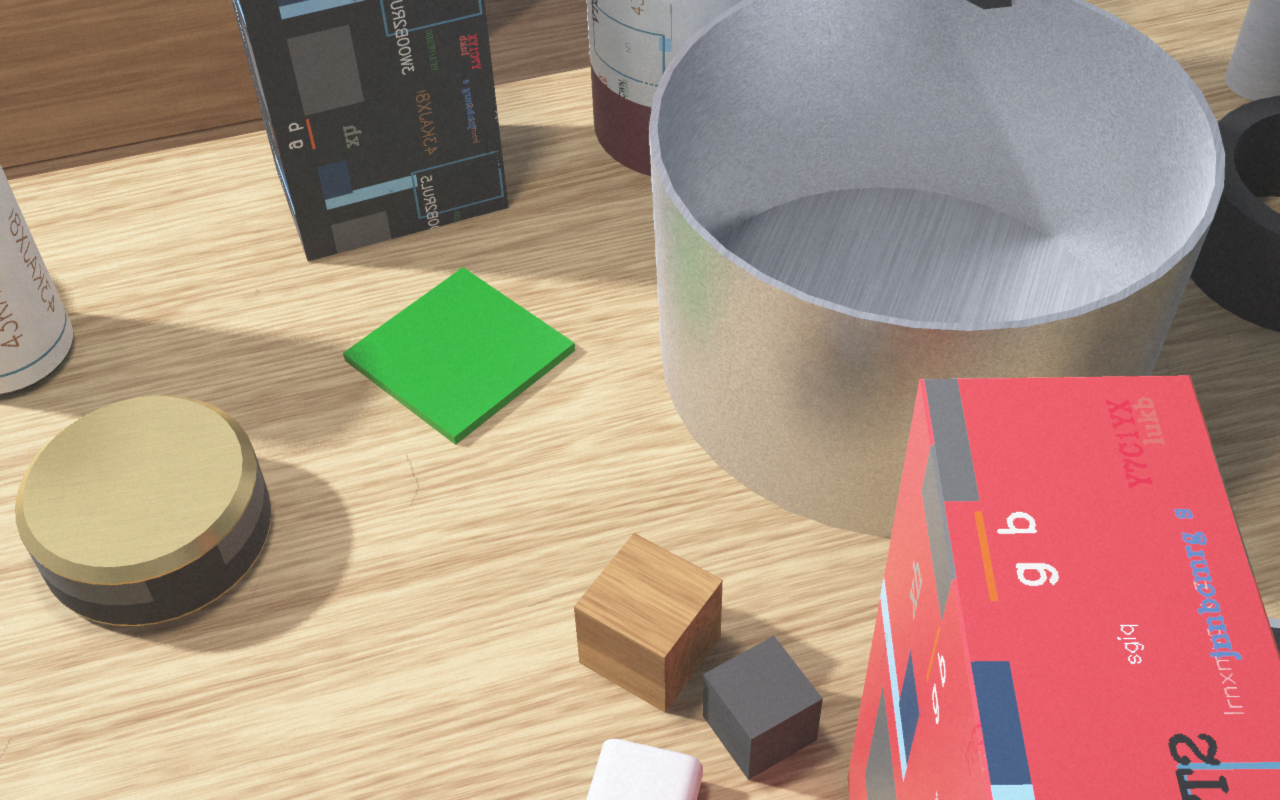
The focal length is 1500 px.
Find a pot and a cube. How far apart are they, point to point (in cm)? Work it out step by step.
Pot: at (910, 221), depth ≈ 66.0 cm
Cube: at (649, 621), depth ≈ 49.1 cm
Gap in the image plane ≈ 19.0 cm
Depth gap = 66.0 - 49.1 = 16.9 cm
Total distance = sqrt(gap in the image plane^2 + depth gap^2) = sqrt(19.0^2 + 16.9^2) = 25.4 cm
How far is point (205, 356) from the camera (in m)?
0.621
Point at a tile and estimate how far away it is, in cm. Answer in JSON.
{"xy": [459, 354], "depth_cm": 61.2}
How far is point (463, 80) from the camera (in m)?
0.617
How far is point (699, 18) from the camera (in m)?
0.620
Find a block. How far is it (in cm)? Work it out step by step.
Pixel: (761, 707)
Opposite edges: (734, 658), (790, 755)
Size in the image = sqrt((790 - 734)^2 + (755 - 658)^2) = 112 px
Real size ≈ 3.7 cm
Distance from the camera = focal length * real size / size in the image = 1500 * 3.7 / 112 = 49.6 cm
